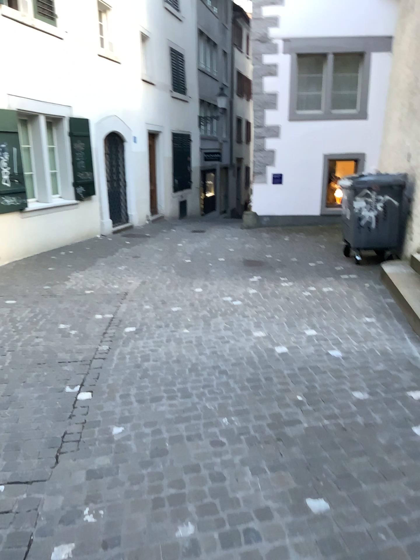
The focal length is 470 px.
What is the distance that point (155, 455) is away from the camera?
2516 millimetres

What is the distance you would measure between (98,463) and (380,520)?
4.61 ft

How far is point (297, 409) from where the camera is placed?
9.52 ft

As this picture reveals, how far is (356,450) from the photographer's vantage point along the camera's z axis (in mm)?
2396

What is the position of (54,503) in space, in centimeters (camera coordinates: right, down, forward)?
(-71, 106, 215)

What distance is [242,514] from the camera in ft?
6.54

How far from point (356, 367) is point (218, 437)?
53.0 inches

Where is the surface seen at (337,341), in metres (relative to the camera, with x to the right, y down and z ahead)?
(1.10, 0.58, 4.03)

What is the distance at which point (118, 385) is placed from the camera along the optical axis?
348 centimetres

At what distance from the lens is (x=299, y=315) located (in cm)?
484

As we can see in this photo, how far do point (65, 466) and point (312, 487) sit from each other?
1275mm

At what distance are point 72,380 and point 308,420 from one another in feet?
6.04

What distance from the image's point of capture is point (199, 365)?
376 centimetres

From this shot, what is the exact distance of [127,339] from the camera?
177 inches

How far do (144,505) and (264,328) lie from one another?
2.61 m

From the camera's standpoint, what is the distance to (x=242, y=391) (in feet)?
10.6

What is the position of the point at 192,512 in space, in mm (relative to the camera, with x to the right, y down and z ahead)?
(-72, 1037, 2033)
